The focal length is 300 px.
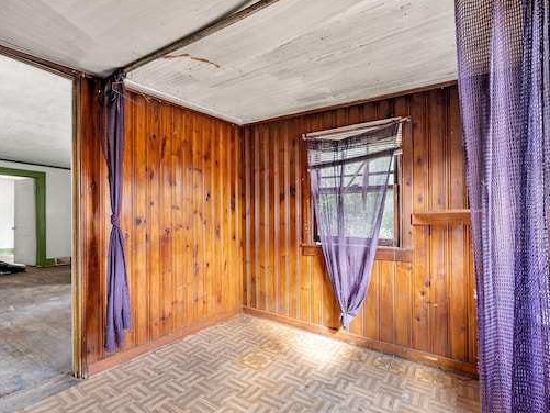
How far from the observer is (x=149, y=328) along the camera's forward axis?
286 centimetres

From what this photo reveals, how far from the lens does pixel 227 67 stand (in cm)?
238

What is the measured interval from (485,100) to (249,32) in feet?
4.60

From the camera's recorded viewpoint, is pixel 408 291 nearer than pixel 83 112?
No

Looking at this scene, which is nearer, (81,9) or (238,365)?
(81,9)

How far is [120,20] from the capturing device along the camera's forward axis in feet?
5.61

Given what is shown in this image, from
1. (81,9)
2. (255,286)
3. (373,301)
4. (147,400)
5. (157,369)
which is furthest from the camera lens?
(255,286)

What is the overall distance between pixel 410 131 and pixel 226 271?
257cm

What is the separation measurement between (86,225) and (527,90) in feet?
9.02

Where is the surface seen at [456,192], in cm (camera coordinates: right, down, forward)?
(153, -12, 264)

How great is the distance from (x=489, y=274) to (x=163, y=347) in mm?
2894

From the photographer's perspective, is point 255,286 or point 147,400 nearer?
point 147,400

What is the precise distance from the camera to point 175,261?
314 centimetres

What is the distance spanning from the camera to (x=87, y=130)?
2.41m

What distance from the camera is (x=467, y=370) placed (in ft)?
8.46

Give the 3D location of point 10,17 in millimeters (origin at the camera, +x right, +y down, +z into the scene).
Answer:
(-1485, -1060, 1623)

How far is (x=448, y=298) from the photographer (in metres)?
2.69

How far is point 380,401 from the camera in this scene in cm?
218

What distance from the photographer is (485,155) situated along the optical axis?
3.25 ft

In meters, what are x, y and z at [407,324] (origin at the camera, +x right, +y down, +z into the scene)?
(1.23, 1.10, 2.86)

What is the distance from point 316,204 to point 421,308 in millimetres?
1364

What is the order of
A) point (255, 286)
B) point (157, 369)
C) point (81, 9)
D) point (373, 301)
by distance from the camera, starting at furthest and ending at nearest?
point (255, 286)
point (373, 301)
point (157, 369)
point (81, 9)

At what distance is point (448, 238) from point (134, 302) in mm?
2878
